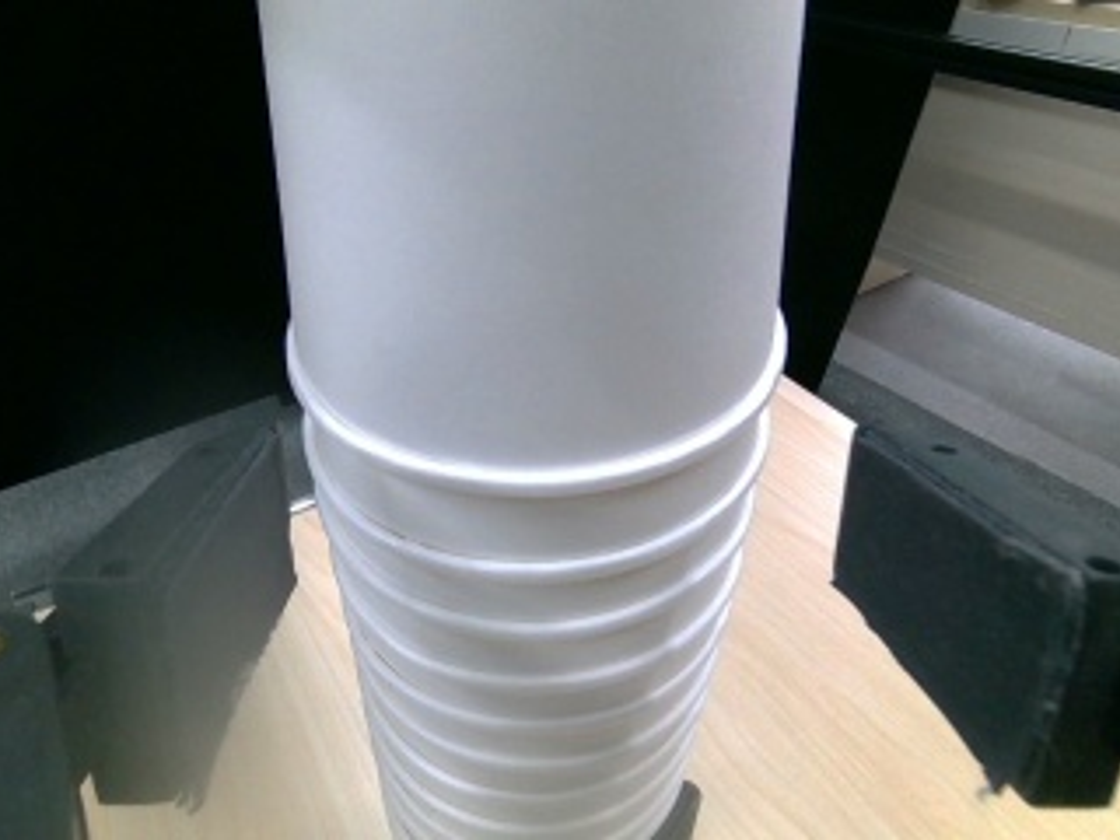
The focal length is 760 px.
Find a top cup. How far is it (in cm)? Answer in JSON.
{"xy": [537, 148], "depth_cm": 8.3}
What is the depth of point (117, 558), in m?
0.069
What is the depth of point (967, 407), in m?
1.529
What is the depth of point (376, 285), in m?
0.096
